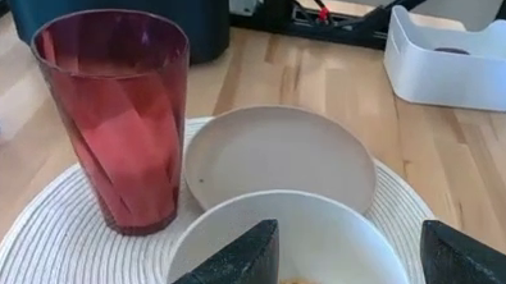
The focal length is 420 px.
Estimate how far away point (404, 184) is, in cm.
43.2
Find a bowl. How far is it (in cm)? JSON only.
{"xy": [337, 252], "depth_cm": 30.1}
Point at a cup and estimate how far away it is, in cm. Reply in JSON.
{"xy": [112, 53], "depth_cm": 29.5}
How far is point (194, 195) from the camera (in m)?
0.363
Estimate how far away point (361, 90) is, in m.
0.569
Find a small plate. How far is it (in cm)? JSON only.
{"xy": [263, 149], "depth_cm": 44.0}
